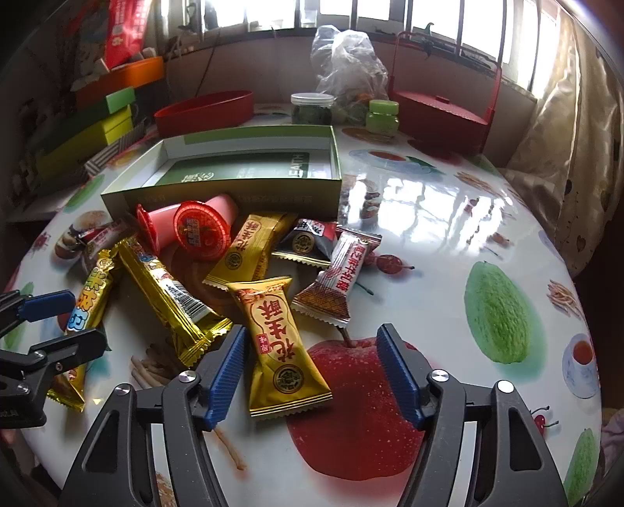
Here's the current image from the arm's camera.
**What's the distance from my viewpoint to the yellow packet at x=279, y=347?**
It's 108 millimetres away.

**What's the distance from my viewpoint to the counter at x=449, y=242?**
It's 184 millimetres away.

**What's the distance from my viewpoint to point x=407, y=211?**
It's 210 millimetres away.

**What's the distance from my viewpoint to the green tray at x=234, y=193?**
It's 179 millimetres away.

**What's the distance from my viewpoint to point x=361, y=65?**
It's 330 millimetres away.

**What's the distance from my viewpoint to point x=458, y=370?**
It's 114 millimetres away.

